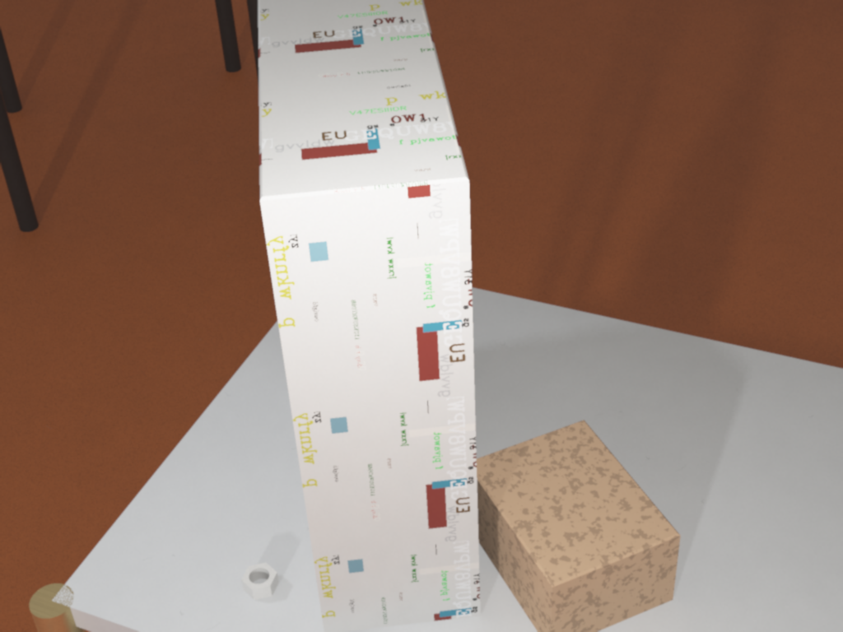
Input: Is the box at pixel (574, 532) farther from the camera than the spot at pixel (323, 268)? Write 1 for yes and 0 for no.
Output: 1
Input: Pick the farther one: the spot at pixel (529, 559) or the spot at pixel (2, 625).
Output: the spot at pixel (2, 625)
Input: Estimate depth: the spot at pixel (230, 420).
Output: 60.6 cm
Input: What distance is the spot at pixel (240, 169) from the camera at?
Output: 197.1 cm
